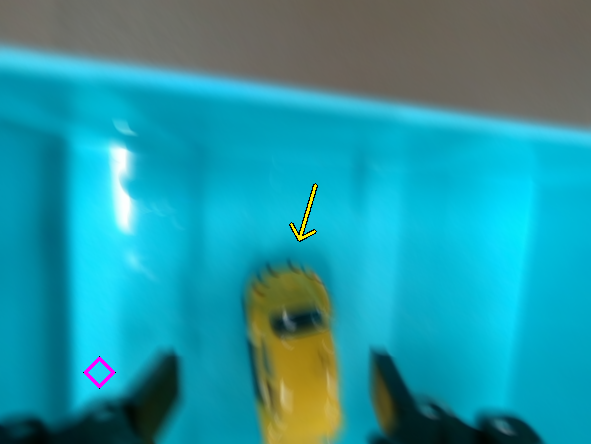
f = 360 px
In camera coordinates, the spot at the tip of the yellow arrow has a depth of 197 millimeters.
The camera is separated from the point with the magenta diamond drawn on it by 184 millimeters.
